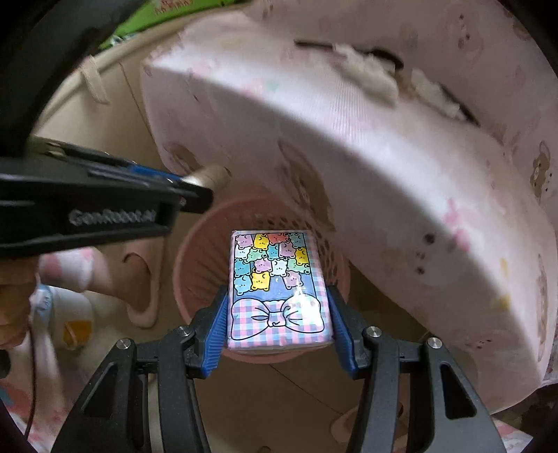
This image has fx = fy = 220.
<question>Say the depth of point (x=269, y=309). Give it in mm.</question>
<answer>Approximately 98 mm.</answer>
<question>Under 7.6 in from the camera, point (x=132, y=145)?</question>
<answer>No.</answer>
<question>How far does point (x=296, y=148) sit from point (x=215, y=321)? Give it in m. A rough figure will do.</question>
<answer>About 0.10 m apart.</answer>
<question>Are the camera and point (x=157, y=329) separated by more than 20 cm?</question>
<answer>Yes.</answer>
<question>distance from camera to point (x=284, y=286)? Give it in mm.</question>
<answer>I'd say 107 mm.</answer>
